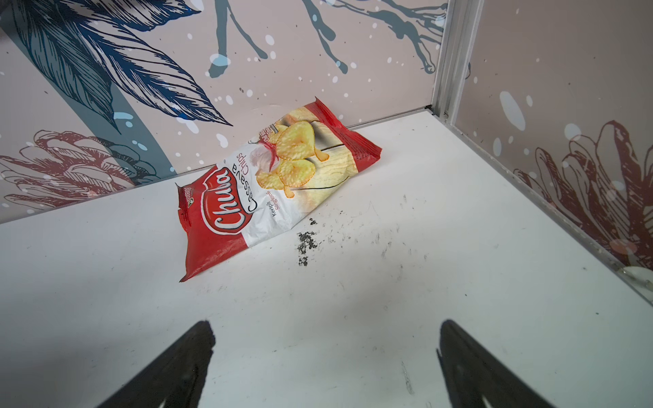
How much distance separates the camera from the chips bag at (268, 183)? It's 29.9 centimetres away.
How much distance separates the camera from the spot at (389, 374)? It's 19.1 centimetres away.
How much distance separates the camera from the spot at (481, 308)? It's 21.4 centimetres away.
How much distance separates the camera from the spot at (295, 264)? It's 27.3 centimetres away.
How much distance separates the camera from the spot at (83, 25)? It's 31.8 centimetres away.
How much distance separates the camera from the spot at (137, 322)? It's 25.3 centimetres away.
